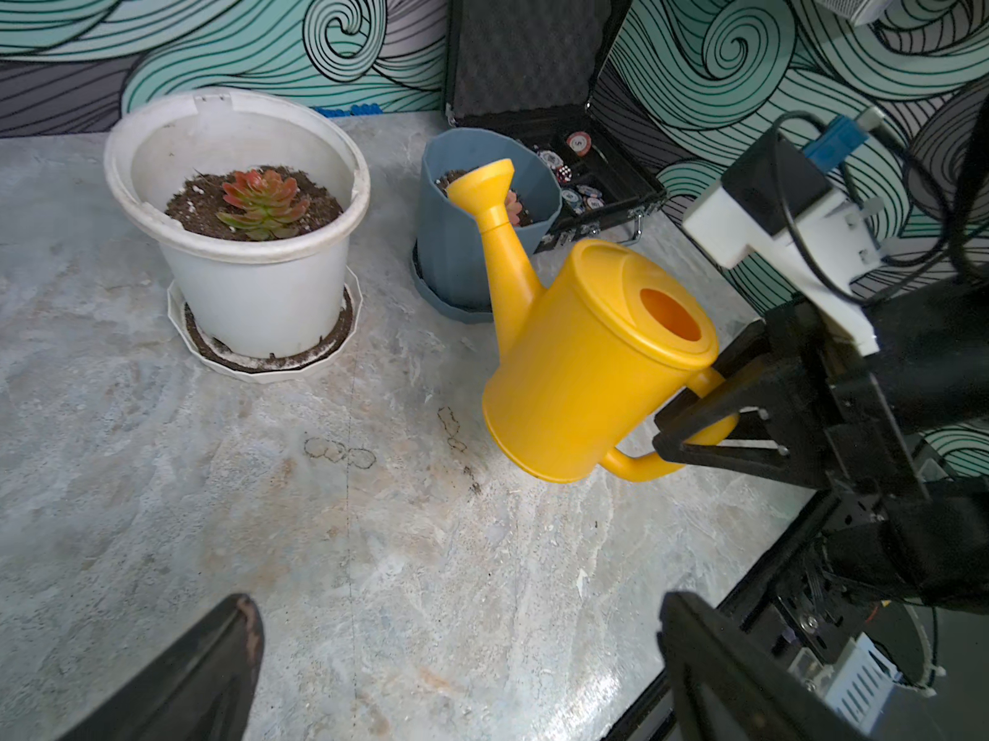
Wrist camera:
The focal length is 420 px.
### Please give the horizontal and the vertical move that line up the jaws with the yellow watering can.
In the plane perpendicular to the gripper's axis, the tool must move to align with the yellow watering can by 7.3 centimetres right and 0.9 centimetres up.

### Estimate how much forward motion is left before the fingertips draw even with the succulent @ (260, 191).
Moving straight along its axis, the tool tip reaches the level of the succulent @ (260, 191) after 28.0 centimetres.

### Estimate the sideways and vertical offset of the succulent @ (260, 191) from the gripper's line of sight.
The alignment correction needed for the succulent @ (260, 191) in the tool frame is 15.2 centimetres left and 6.3 centimetres up.

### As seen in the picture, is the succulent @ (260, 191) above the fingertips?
Yes.

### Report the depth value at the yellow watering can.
From the viewpoint of this photo, the yellow watering can is 20.7 centimetres away.

